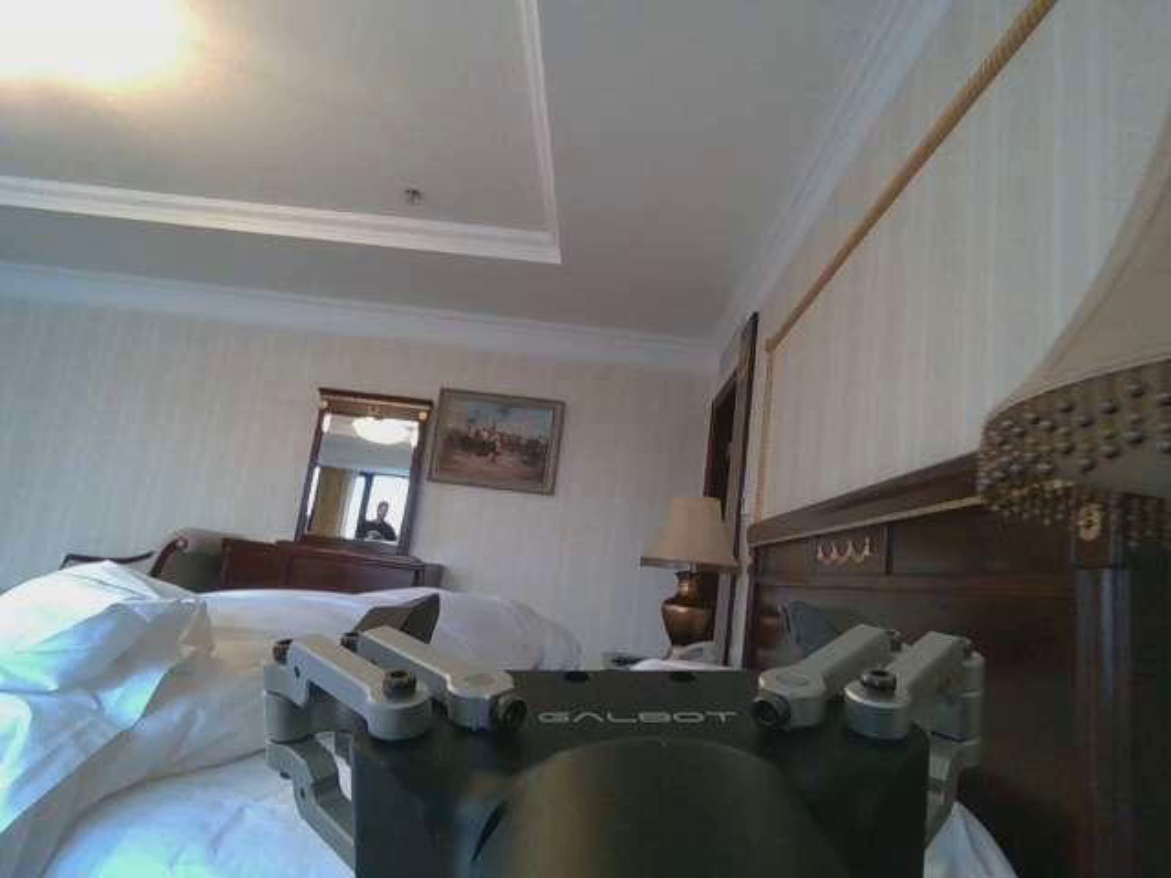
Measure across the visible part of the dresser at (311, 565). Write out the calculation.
True size ≈ 121.1 cm
Opposite edges: (222, 564), (441, 567)
Apparent size = √((441 - 222)² + (567 - 564)²) = 219 px
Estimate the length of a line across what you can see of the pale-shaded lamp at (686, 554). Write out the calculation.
True size ≈ 54.7 cm
Opposite edges: (671, 503), (708, 628)
Apparent size = √((708 - 671)² + (628 - 503)²) = 130 px
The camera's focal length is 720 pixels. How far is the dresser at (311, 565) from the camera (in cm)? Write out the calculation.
Distance from the camera = focal length × true size / apparent size = 720 × 121.1 / 219 = 398.1 cm
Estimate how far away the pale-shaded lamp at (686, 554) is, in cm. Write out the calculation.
Distance from the camera = focal length × true size / apparent size = 720 × 54.7 / 130 = 303.0 cm
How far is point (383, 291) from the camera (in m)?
4.424
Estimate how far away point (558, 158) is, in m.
2.794
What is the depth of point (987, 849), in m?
0.849
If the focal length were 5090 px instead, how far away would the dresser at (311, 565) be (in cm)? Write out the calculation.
Distance from the camera = focal length × true size / apparent size = 5090 × 121.1 / 219 = 2814.6 cm
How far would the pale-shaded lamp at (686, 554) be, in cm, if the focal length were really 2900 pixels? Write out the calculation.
Distance from the camera = focal length × true size / apparent size = 2900 × 54.7 / 130 = 1220.2 cm
